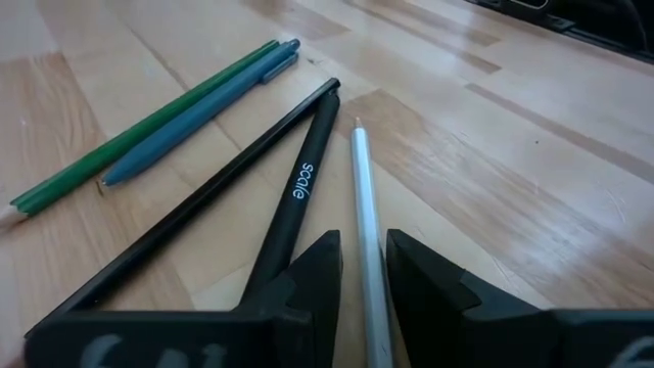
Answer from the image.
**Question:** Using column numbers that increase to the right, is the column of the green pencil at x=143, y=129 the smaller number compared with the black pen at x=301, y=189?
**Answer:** yes

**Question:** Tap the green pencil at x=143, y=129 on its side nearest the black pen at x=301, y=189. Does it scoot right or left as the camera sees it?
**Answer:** left

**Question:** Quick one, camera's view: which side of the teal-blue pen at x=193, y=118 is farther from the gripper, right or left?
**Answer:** left

